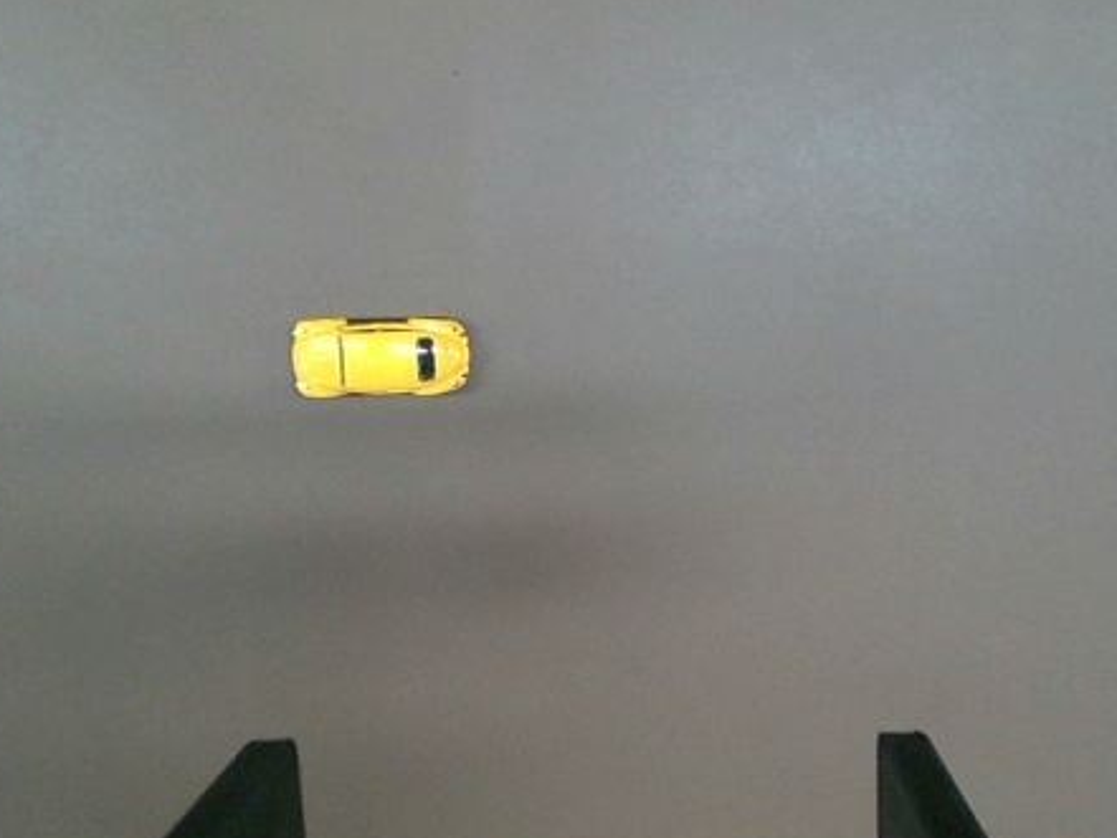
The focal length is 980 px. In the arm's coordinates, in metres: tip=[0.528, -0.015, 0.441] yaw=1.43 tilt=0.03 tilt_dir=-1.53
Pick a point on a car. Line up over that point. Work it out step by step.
Car: pixel (383, 358)
Spot straight below the gripper: (656, 402)
Error right in the picture ≈ -0.156 m
Error up in the picture ≈ 0.033 m
Picture right, in the arm's axes = (cos(yaw), sin(yaw)) = (cos(1.43), sin(1.43)) = (0.140, 0.990)
Picture up, in the arm's axes = (-sin(yaw), cos(yaw)) = (-0.990, 0.140)
Move = error right · picture right + error up · picture up = -0.156 · (0.140, 0.990) + 0.033 · (-0.990, 0.140) = (-0.055, -0.150) m
Target = tip + move = (0.528, -0.015) + (-0.055, -0.150) = (0.473, -0.165) m
Length of the move = √((-0.055)² + (-0.150)²) = 0.160 m
Lined up before the move (within 0.02 m)? 0.160 ≥ 0.02, so no
